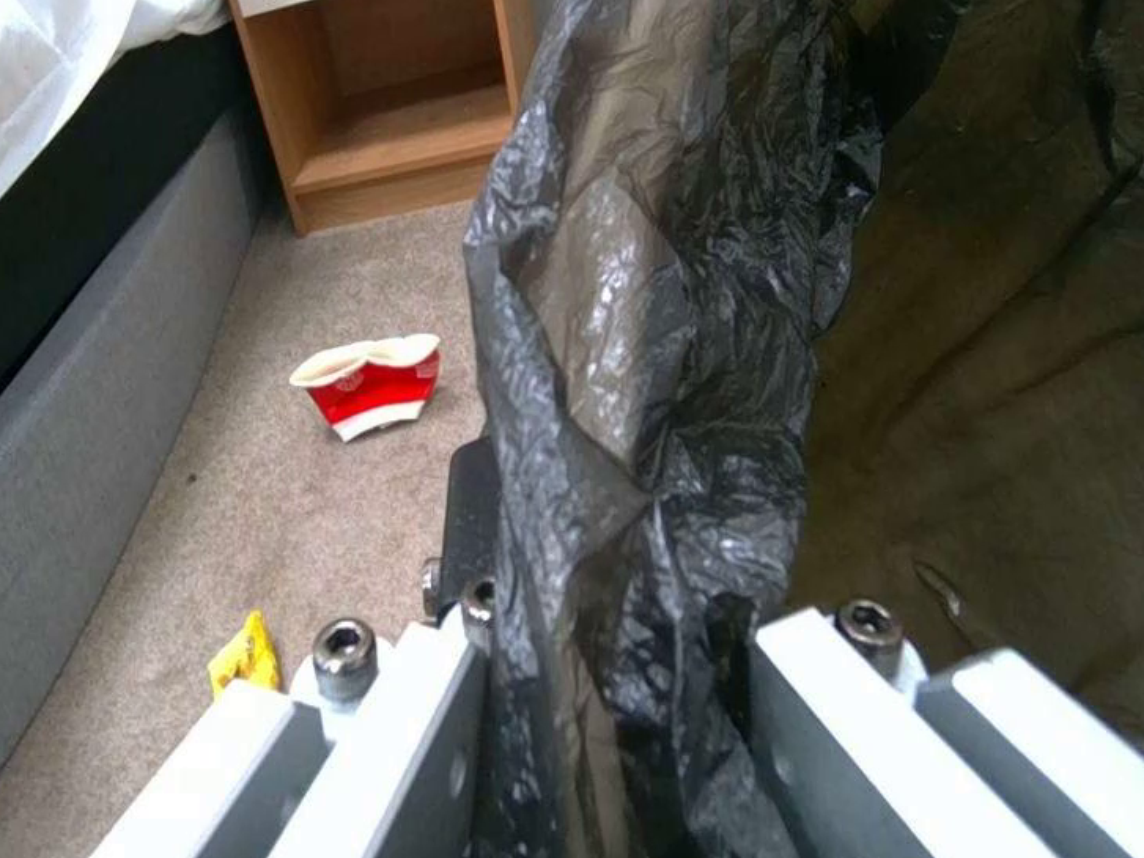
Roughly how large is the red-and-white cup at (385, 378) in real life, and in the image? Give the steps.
Physical size ~ 13.6 cm
Endpoints: (314, 402), (437, 362)
Size in the image = sqrt((437 - 314)**2 + (402 - 362)**2) = 129 px
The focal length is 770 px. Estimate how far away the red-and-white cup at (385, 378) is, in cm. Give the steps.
Distance from the camera = focal length * physical size / size in the image = 770 * 13.6 / 129 = 81.2 cm
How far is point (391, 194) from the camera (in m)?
1.160
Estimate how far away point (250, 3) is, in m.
1.038
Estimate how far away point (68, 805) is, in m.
0.593
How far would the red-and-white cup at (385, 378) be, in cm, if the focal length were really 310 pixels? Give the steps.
Distance from the camera = focal length * physical size / size in the image = 310 * 13.6 / 129 = 32.7 cm
